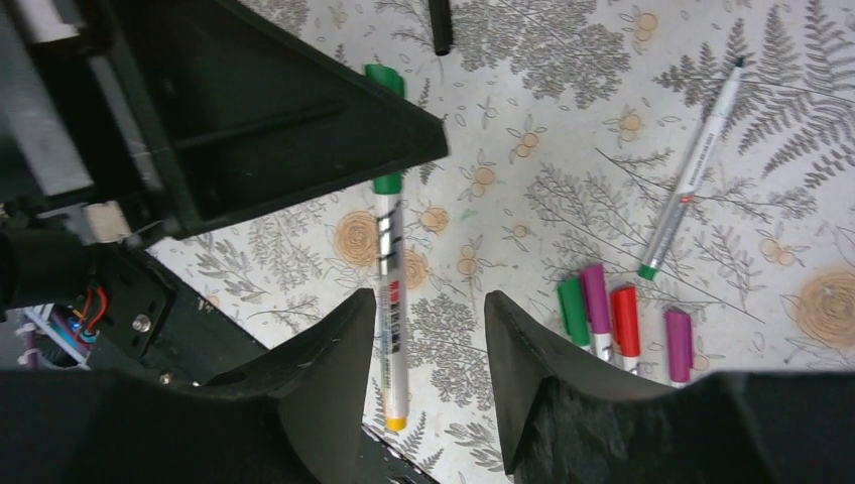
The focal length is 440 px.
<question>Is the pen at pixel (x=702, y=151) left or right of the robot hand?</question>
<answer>right</answer>
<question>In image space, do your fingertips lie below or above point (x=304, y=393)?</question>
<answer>above</answer>
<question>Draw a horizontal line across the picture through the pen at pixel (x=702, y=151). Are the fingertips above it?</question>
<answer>no</answer>
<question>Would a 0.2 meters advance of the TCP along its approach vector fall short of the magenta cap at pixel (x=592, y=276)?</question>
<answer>no</answer>
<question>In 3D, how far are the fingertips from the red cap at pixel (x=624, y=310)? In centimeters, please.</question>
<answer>about 15.9 centimeters</answer>
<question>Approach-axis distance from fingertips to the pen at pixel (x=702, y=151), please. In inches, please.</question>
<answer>about 4.6 inches</answer>
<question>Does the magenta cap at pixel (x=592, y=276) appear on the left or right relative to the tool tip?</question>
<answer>right</answer>
